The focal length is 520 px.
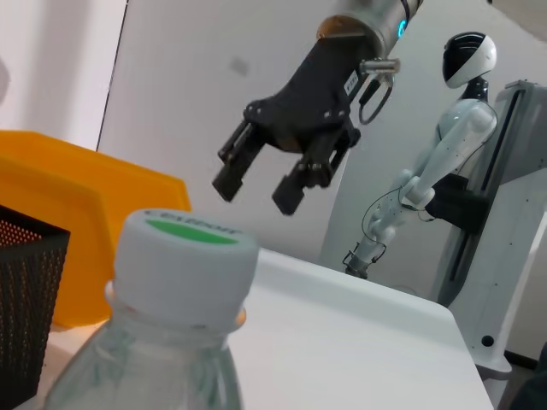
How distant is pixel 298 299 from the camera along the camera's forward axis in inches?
24.51

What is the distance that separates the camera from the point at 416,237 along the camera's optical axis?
8.122 feet

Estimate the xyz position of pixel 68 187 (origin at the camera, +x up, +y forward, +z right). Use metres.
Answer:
(0.015, 0.387, -0.147)

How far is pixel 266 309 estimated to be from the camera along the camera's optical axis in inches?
22.16

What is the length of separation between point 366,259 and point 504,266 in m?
0.486

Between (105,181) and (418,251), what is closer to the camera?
(105,181)

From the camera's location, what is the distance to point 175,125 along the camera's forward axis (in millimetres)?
839

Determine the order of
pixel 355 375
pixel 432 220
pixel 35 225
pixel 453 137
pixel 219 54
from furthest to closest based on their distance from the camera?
pixel 432 220 > pixel 453 137 > pixel 219 54 > pixel 355 375 > pixel 35 225

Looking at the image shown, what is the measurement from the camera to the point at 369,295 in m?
0.705

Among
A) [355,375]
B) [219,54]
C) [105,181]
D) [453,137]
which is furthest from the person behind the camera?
[453,137]

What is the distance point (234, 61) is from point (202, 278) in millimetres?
745

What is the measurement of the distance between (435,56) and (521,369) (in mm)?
1705

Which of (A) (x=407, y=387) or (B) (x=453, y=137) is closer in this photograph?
(A) (x=407, y=387)

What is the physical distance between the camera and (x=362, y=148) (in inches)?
99.91

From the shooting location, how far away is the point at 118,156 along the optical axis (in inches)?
33.69

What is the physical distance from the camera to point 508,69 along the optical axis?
7.938ft

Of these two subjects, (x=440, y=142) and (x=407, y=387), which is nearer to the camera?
(x=407, y=387)

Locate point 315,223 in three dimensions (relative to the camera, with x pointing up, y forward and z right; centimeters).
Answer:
(-2.6, 84.5, 7.8)

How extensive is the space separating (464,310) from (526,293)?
90.4 centimetres

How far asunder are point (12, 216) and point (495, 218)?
6.004 ft

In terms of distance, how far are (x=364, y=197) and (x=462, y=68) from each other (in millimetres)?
840

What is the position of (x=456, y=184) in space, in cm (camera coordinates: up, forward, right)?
(8.5, 191.4, 69.0)

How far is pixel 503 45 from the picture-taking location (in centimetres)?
240.6
